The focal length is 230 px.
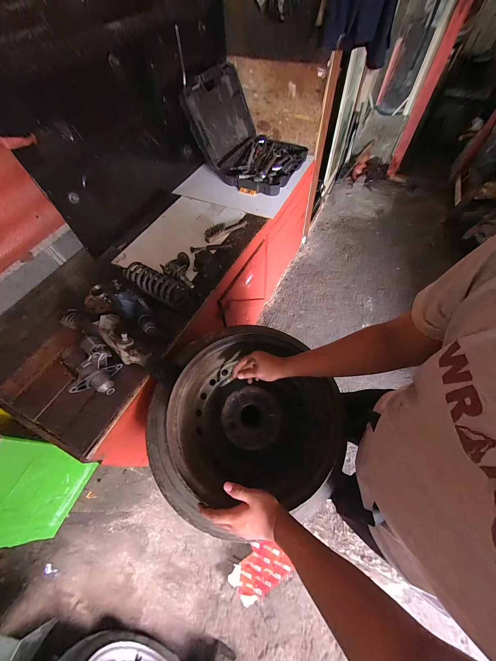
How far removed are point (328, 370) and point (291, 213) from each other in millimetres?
1274

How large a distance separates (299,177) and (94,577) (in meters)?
2.120

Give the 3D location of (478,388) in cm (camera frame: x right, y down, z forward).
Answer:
(20.0, 5.0, 20.3)

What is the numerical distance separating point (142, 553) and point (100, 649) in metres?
0.286

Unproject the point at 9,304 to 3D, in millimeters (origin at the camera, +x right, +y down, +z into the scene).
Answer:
(-851, -93, 831)

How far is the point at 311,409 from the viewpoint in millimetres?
631

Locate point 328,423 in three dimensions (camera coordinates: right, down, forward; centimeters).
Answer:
(21.3, 24.6, 61.3)

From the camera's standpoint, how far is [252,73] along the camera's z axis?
1132mm

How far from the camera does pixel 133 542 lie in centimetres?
109.4

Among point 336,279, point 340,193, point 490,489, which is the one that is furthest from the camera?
point 340,193

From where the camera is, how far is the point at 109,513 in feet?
3.502

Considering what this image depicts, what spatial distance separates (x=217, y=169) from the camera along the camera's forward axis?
117.6 centimetres

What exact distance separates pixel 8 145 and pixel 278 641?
1.946 m

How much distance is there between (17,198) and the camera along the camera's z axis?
69.2 centimetres

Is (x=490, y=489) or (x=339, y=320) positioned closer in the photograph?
(x=490, y=489)

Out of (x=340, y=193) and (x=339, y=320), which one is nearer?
(x=339, y=320)

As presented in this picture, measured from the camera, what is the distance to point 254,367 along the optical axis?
0.545 m

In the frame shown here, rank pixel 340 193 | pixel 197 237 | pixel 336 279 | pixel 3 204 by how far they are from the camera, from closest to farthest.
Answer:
pixel 3 204 < pixel 197 237 < pixel 336 279 < pixel 340 193

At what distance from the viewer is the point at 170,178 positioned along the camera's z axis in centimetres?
116.0

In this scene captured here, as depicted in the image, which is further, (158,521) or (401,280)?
(401,280)

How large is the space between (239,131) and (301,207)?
54.7cm

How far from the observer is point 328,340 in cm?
149.1

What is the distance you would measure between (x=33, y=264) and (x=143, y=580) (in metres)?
1.401
